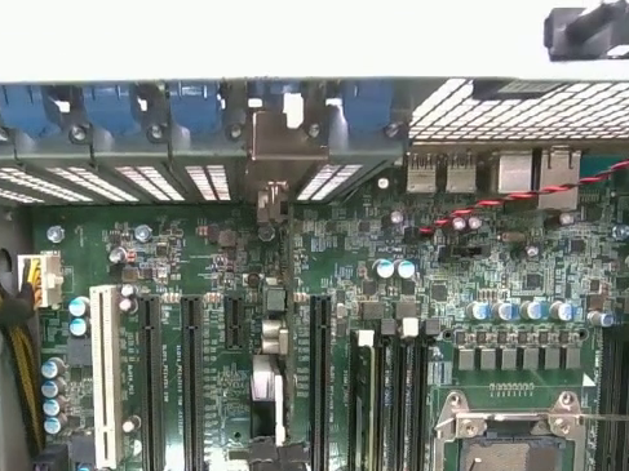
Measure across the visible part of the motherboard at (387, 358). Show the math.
Physical size: about 28.1 cm
Edge pixels: (40, 340), (614, 371)
Size in the image = sqrt((614 - 40)^2 + (371 - 340)^2) = 575 px
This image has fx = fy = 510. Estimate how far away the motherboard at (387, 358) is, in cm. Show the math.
Depth = focal length * physical size / size in the image = 510 * 28.1 / 575 = 24.9 cm
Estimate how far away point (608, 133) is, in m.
0.191
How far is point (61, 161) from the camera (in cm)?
13.8
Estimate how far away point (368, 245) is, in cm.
24.2
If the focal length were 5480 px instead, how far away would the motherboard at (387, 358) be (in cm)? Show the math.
Depth = focal length * physical size / size in the image = 5480 * 28.1 / 575 = 267.8 cm
